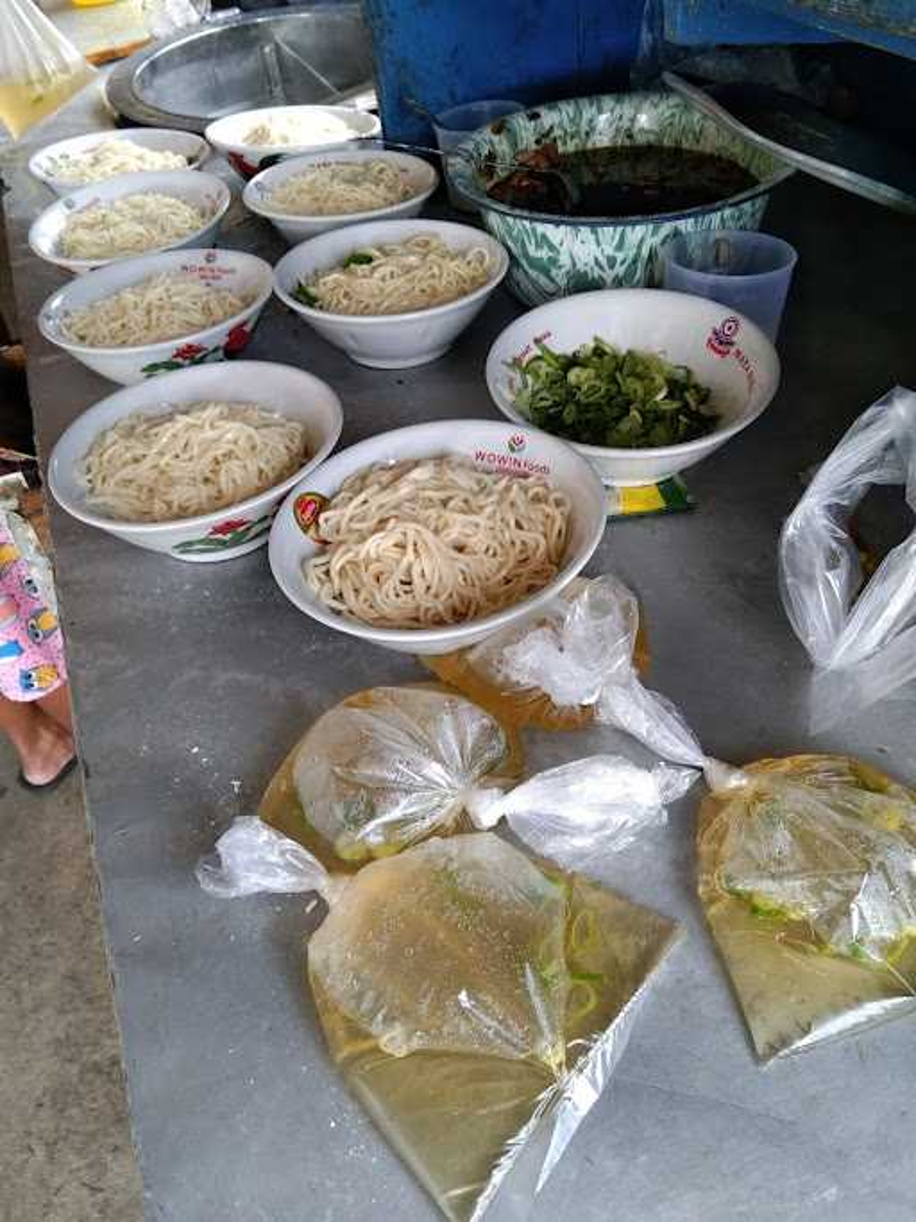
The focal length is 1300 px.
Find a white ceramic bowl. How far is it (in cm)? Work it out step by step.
Pixel: (426, 446)
Edge pixels: (272, 564), (598, 482)
Size in the image = sqrt((598 - 272)^2 + (564 - 482)^2) = 336 px
Real size: about 20.0 cm
Depth = focal length * real size / size in the image = 1300 * 20.0 / 336 = 77.4 cm
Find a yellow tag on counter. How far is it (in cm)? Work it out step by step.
Pixel: (650, 500)
Edge pixels: (609, 505), (689, 494)
Size in the image = sqrt((689 - 609)^2 + (505 - 494)^2) = 81 px
Real size: about 5.1 cm
Depth = focal length * real size / size in the image = 1300 * 5.1 / 81 = 81.9 cm
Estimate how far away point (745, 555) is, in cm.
79.1
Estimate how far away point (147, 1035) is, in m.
0.616
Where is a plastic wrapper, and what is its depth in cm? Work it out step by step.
Pixel: (449, 782)
Edge pixels: (278, 772), (678, 797)
Size in the image = sqrt((678 - 278)^2 + (797 - 772)^2) = 401 px
Real size: about 20.2 cm
Depth = focal length * real size / size in the image = 1300 * 20.2 / 401 = 65.5 cm
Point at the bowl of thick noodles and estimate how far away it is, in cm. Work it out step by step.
Pixel: (437, 532)
Edge pixels: (272, 568), (605, 500)
Size in the image = sqrt((605 - 272)^2 + (568 - 500)^2) = 340 px
Real size: about 19.8 cm
Depth = focal length * real size / size in the image = 1300 * 19.8 / 340 = 75.7 cm
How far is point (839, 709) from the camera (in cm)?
69.7
